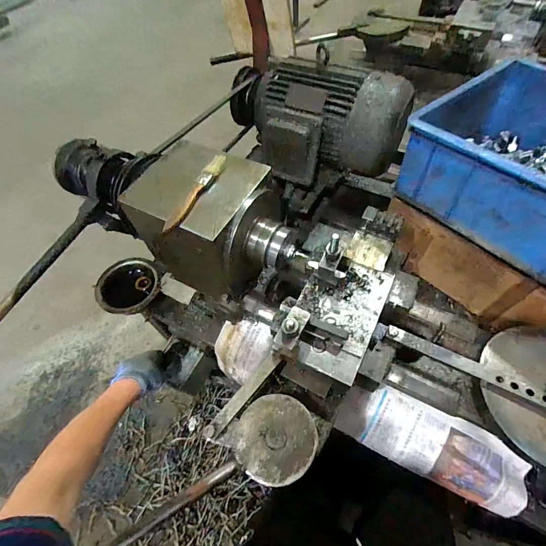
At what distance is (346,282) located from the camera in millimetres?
465

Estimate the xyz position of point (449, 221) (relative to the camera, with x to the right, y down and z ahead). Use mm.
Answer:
(301, -89, 541)

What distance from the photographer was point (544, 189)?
1.296 feet

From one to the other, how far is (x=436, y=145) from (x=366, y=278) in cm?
22.8

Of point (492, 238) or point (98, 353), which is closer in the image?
point (492, 238)

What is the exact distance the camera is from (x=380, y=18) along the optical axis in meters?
1.080

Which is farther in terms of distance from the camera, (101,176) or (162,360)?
(162,360)

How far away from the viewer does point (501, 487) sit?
46.3cm

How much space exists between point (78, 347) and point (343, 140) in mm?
1464

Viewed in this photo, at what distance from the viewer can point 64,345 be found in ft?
4.642

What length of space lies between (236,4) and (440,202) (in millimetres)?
706

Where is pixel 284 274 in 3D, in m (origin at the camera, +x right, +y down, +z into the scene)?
(0.025, 0.004, 0.706)

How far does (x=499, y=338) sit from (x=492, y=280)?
121 millimetres

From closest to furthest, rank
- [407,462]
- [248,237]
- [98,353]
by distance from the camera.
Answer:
[248,237]
[407,462]
[98,353]

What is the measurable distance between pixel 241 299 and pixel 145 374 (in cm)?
21.8

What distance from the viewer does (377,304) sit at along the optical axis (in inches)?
17.61

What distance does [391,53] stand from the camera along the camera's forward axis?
111.8cm

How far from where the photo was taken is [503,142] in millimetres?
618

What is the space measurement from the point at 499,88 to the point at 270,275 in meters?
0.550

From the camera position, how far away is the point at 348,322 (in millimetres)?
437

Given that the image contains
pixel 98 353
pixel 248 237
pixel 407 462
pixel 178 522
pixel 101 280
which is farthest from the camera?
pixel 98 353

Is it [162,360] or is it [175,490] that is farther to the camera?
[175,490]

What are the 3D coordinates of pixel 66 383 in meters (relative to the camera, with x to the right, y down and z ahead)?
(-0.880, 0.474, 1.352)
